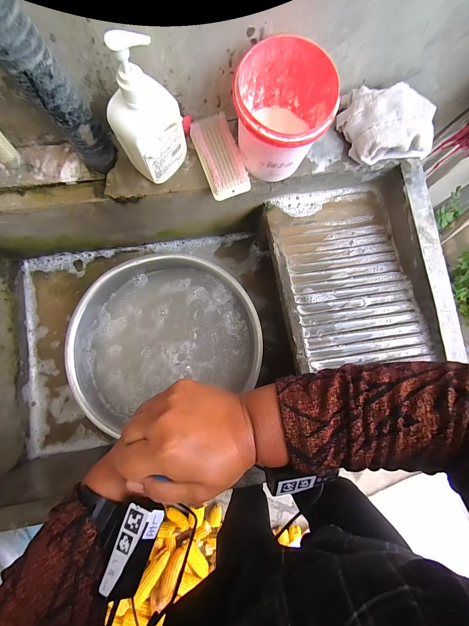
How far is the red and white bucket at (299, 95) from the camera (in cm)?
39.4
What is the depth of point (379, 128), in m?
0.413
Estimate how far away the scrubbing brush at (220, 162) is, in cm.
43.9
